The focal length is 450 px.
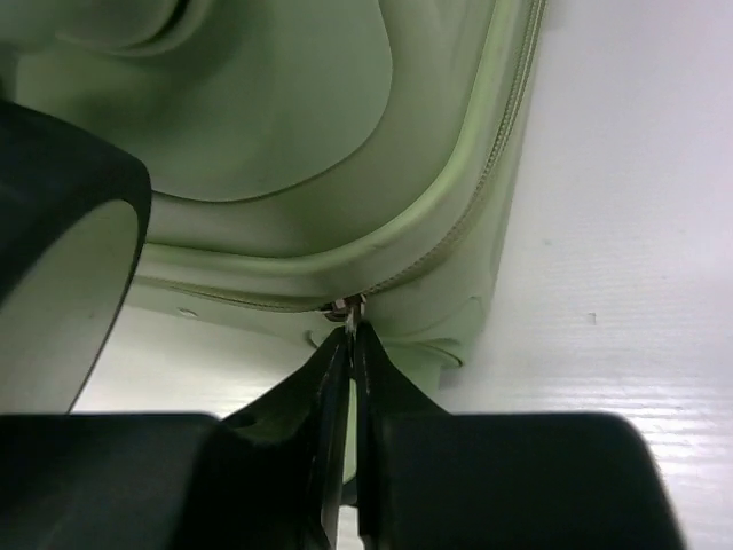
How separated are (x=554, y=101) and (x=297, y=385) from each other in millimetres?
261

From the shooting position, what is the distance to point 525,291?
23.0 centimetres

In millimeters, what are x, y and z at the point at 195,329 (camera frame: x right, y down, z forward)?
(-109, 32, 283)

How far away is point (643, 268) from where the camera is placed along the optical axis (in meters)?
0.218

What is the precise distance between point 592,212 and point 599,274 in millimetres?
36

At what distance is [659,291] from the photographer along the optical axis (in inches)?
8.30

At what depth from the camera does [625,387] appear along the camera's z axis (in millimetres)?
197

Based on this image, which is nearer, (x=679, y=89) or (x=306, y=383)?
(x=306, y=383)

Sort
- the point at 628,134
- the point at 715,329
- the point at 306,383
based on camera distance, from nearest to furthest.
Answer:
the point at 306,383 < the point at 715,329 < the point at 628,134

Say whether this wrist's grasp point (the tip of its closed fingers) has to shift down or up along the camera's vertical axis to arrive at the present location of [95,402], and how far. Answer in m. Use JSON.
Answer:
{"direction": "down", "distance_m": 0.059}

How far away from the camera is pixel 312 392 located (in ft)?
0.297

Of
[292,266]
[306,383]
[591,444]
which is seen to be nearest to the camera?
[591,444]

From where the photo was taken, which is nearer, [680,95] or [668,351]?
[668,351]

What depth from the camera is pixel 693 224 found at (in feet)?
0.724

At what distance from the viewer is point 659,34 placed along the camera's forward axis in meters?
0.280

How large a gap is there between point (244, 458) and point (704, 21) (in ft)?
1.188

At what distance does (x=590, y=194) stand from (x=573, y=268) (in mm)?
46

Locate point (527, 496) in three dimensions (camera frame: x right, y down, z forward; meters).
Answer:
(0.010, 0.014, 0.030)

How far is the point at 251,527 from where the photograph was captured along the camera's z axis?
41 mm

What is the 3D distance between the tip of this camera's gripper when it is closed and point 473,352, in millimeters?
96

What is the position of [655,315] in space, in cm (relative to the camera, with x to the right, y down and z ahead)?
(13.2, 1.7, 20.7)

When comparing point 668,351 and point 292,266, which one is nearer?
point 292,266

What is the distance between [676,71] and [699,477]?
22.5 cm

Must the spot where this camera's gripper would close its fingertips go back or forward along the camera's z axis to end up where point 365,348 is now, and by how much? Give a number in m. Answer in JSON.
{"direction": "back", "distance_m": 0.029}

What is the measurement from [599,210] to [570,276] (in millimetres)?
42

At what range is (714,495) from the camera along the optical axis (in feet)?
0.567

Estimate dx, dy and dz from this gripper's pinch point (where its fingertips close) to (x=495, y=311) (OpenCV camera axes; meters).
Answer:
(0.069, -0.003, 0.081)
